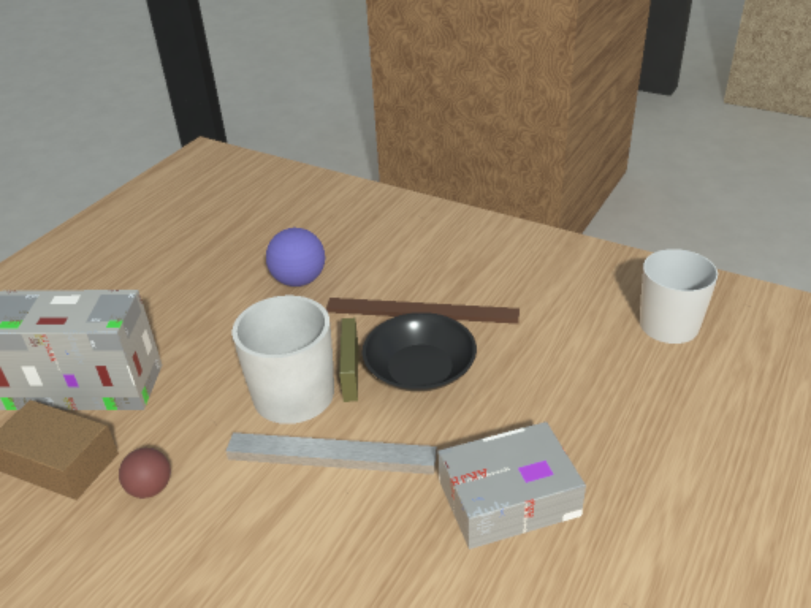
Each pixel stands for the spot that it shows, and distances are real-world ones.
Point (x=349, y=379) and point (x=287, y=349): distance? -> ~0.08 m
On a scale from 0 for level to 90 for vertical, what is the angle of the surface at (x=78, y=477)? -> ~90°
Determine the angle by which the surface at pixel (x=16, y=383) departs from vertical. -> ~0°
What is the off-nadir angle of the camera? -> ~52°
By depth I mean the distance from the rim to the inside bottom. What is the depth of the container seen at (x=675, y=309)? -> ~0.07 m
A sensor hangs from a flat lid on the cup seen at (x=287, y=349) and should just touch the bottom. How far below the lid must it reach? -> ~0.09 m
